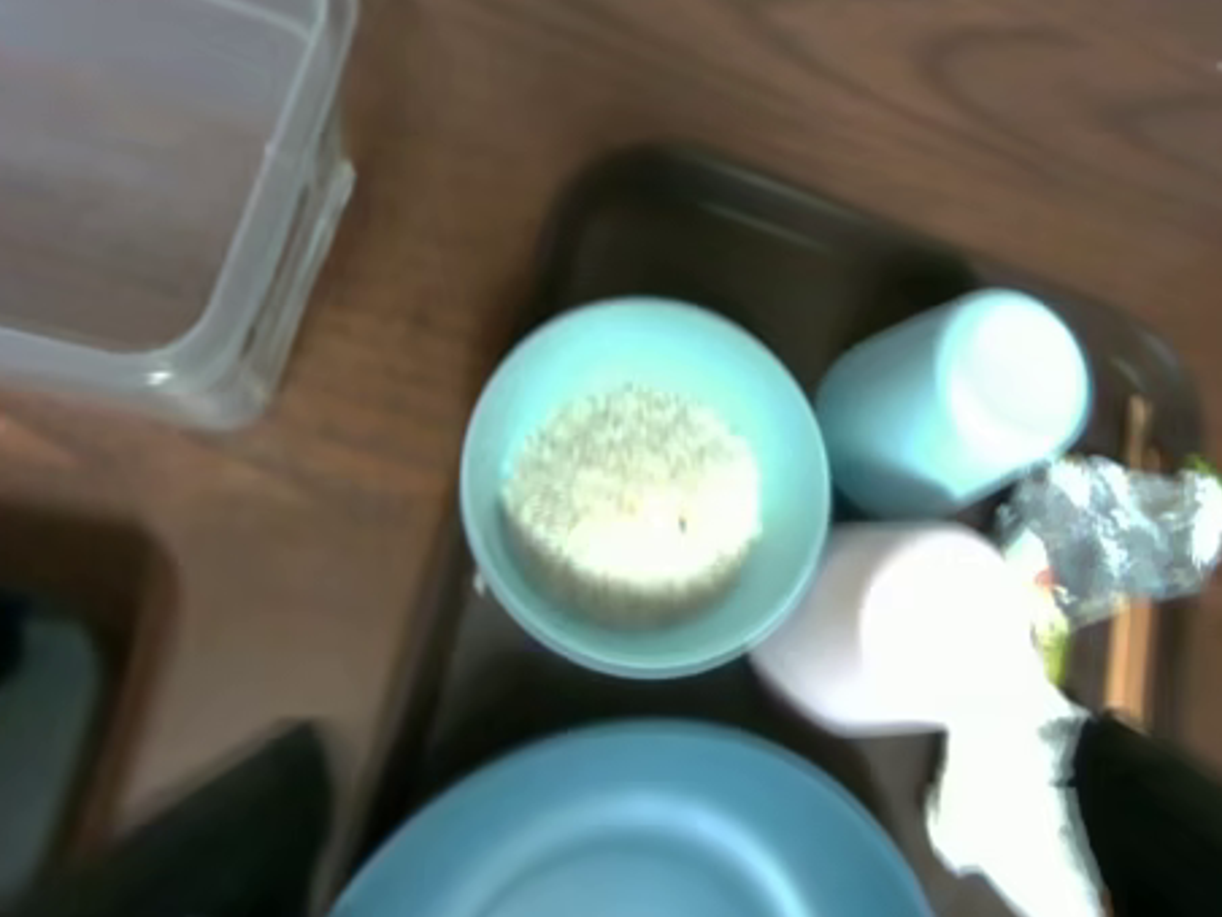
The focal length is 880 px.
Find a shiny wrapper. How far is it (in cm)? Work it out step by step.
Location: (1134, 528)
Edges: (1105, 460), (1142, 595)
Apparent size = √((1142 - 1105)² + (595 - 460)²) = 140 px
Actual size ≈ 5.6 cm
Depth = focal length · actual size / apparent size = 880 · 5.6 / 140 = 35.2 cm
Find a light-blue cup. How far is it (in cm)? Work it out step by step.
Location: (633, 339)
Edges: (510, 354), (778, 622)
Apparent size = √((778 - 510)² + (622 - 354)²) = 379 px
Actual size ≈ 12.2 cm
Depth = focal length · actual size / apparent size = 880 · 12.2 / 379 = 28.3 cm
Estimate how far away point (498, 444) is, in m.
0.291
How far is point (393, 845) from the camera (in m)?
0.251
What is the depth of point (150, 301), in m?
0.296
